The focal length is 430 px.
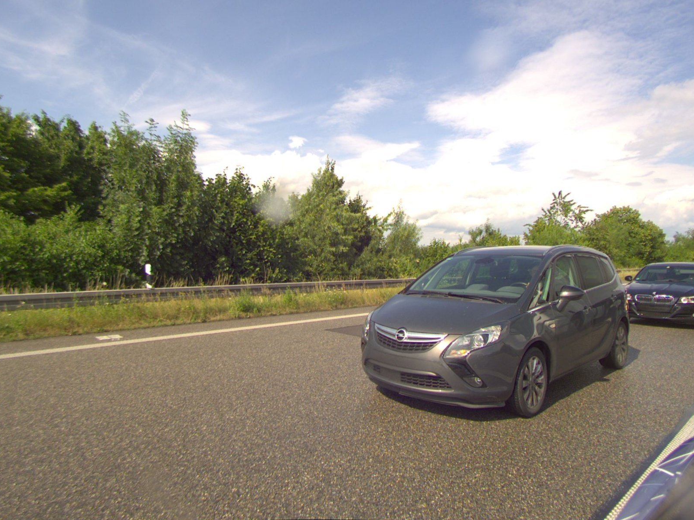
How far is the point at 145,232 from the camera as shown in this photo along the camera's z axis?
1218 centimetres

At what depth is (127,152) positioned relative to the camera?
1298 cm

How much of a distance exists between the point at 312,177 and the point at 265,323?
11.6 meters

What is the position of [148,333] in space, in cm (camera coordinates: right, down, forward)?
(-392, 138, 829)

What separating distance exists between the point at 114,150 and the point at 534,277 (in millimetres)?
12727

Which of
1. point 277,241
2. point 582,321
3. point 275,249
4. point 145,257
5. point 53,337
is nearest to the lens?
point 582,321

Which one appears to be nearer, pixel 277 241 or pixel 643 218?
pixel 277 241

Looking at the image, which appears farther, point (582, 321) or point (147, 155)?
point (147, 155)

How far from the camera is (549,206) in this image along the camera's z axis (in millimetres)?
48651

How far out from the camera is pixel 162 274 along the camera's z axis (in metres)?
12.7

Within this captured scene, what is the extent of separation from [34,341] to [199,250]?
637cm

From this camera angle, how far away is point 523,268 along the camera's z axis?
24.2ft

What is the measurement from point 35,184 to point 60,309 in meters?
9.77

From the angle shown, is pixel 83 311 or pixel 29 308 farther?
pixel 83 311

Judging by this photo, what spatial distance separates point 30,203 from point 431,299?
15.2 meters

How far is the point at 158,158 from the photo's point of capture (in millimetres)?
13188

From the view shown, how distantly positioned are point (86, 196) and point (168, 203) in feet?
21.6

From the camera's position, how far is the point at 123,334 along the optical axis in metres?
8.06

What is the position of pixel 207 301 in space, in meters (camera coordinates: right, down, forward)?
(-3.48, 0.99, 10.50)

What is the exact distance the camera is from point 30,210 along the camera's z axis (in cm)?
1599

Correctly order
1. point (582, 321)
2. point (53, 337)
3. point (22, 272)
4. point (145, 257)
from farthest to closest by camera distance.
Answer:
1. point (145, 257)
2. point (22, 272)
3. point (53, 337)
4. point (582, 321)

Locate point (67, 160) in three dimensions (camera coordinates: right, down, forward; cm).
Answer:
(-1142, -392, 1691)

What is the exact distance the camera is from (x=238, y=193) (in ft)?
49.4
